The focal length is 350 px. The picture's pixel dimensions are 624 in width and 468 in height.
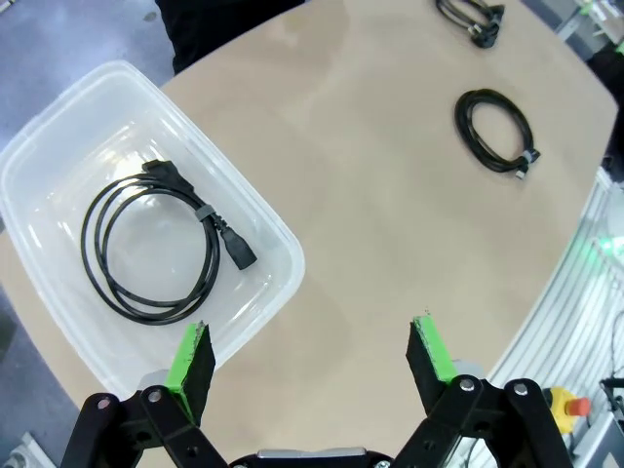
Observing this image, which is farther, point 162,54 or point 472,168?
point 162,54

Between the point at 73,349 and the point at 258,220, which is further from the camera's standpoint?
the point at 73,349

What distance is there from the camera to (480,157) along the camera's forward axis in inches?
18.56

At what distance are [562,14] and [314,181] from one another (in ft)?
10.26

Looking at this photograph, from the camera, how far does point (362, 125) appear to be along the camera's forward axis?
1.531 ft

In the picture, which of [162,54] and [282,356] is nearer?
[282,356]

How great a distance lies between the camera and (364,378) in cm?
38.5

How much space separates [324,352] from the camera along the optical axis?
387 millimetres

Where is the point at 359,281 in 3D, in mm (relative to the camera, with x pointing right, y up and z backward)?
(56, -49, -413)

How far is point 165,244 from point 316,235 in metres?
0.18

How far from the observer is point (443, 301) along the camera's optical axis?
0.42 m

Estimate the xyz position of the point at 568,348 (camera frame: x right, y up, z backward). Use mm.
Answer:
(548, -232, -588)

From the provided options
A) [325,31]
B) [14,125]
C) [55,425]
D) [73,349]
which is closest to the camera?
[73,349]

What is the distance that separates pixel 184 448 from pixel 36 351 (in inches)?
60.78

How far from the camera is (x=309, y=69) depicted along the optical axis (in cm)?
48.0

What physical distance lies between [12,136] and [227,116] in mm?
1673

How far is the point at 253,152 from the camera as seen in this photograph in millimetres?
435

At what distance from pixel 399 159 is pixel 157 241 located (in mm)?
326

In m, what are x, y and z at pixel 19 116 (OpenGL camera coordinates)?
(-1.526, 0.643, -1.308)

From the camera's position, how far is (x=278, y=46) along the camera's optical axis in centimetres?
48.5

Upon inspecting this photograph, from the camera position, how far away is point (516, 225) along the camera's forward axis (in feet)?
1.52

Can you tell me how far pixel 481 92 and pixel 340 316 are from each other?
42.4cm

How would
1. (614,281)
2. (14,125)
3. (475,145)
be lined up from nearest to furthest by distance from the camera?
(475,145)
(614,281)
(14,125)
